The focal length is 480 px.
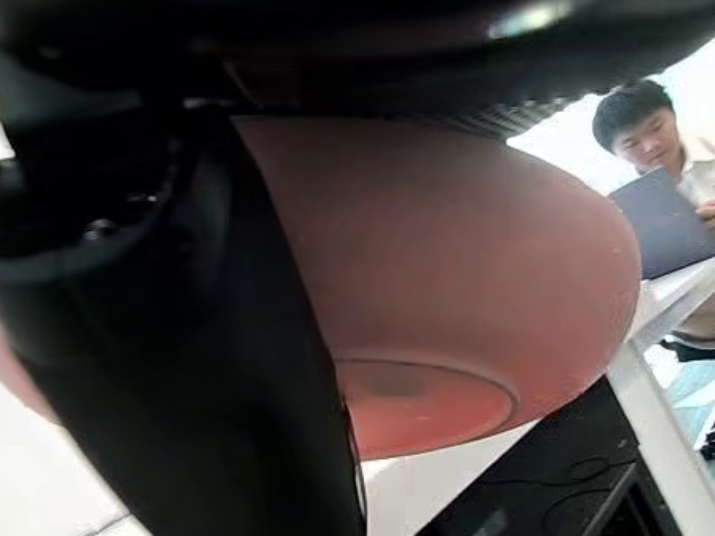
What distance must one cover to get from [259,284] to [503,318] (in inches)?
1.71

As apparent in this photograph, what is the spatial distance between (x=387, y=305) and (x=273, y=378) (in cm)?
2.2

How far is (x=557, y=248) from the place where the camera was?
0.082 metres

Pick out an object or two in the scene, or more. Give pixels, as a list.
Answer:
- person [690,177]

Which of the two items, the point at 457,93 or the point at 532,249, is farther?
the point at 532,249

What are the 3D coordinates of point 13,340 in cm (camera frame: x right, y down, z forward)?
(-3.9, 0.8, 5.4)

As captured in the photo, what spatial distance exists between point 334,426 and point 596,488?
465 mm

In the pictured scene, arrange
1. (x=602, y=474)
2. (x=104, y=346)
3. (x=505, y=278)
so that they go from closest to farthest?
(x=104, y=346), (x=505, y=278), (x=602, y=474)

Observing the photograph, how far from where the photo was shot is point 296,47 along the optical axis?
0.172ft

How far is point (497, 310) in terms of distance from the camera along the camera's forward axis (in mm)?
81

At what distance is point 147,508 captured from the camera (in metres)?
0.069

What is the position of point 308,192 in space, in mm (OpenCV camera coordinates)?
(-7, -11, 70)

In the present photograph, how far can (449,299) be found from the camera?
0.079 metres

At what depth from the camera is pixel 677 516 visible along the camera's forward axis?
0.499 meters

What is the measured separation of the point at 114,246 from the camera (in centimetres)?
5.2

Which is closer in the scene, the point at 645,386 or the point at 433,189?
the point at 433,189

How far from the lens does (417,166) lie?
73 mm

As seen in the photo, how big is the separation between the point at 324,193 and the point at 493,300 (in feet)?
0.111
